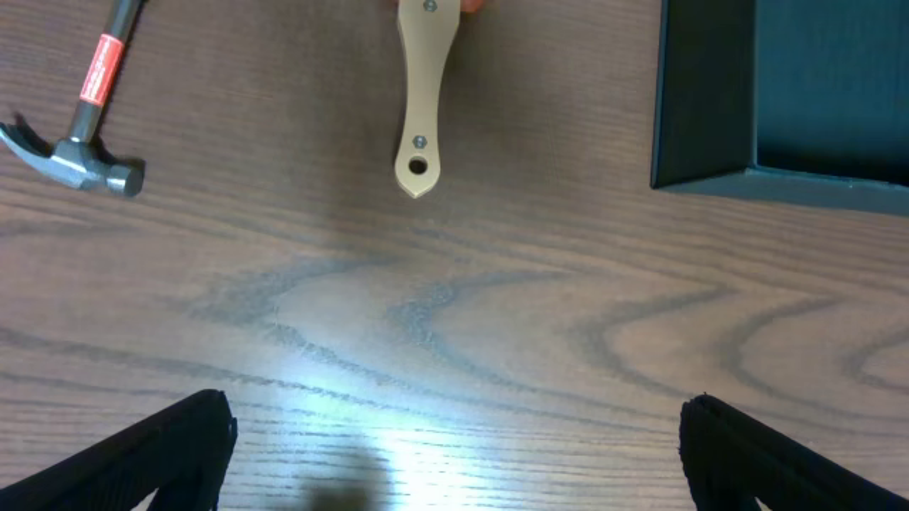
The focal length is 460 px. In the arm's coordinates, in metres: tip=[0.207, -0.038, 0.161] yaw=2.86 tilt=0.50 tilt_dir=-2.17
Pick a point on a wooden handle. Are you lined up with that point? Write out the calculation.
Wooden handle: at (418, 178)
Going straight down, the gripper lands at: (404, 319)
Error right in the picture ≈ 0.005 m
Error up in the picture ≈ 0.079 m
Picture right, in the arm's axes = (cos(yaw), sin(yaw)) = (cos(2.86), sin(2.86)) = (-0.961, 0.278)
Picture up, in the arm's axes = (-sin(yaw), cos(yaw)) = (-0.278, -0.961)
Move = error right × picture right + error up × picture up = 0.005 × (-0.961, 0.278) + 0.079 × (-0.278, -0.961) = (-0.027, -0.075) m
Goal = tip + move = (0.207, -0.038) + (-0.027, -0.075) = (0.180, -0.113) m
Length of the move = √((-0.027)² + (-0.075)²) = 0.080 m
Lined up (within 0.02 m)? 0.080 ≥ 0.02, so no
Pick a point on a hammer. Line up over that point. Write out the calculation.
Hammer: at (71, 163)
Going straight down, the gripper lands at: (404, 319)
Error right in the picture ≈ -0.167 m
Error up in the picture ≈ 0.080 m
Picture right, in the arm's axes = (cos(yaw), sin(yaw)) = (cos(2.86), sin(2.86)) = (-0.961, 0.278)
Picture up, in the arm's axes = (-sin(yaw), cos(yaw)) = (-0.278, -0.961)
Move = error right × picture right + error up × picture up = -0.167 × (-0.961, 0.278) + 0.080 × (-0.278, -0.961) = (0.138, -0.123) m
Goal = tip + move = (0.207, -0.038) + (0.138, -0.123) = (0.345, -0.161) m
Length of the move = √(0.138² + (-0.123)²) = 0.185 m
Lined up before moving (within 0.02 m)? 0.185 ≥ 0.02, so no
